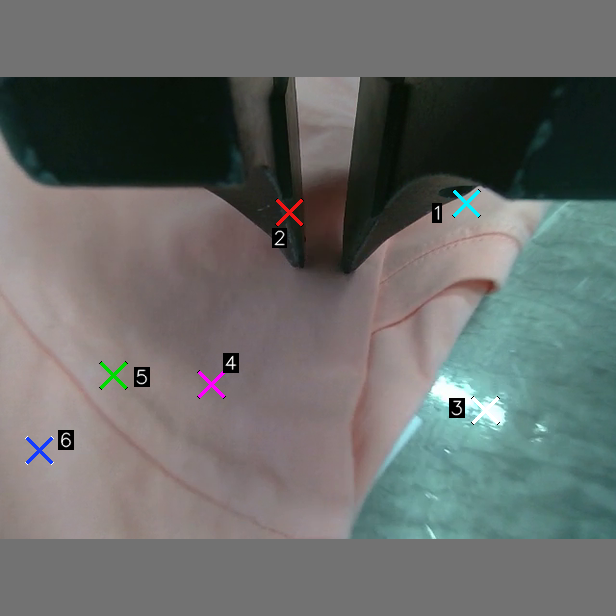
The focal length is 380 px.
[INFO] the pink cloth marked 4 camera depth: 13.4 cm
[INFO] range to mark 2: 9.0 cm
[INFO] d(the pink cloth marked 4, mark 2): 7.3 cm
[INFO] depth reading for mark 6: 12.8 cm
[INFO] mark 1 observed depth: 16.3 cm
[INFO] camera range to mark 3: 12.1 cm
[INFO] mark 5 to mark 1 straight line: 16.0 cm
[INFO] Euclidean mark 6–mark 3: 15.1 cm
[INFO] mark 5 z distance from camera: 14.0 cm
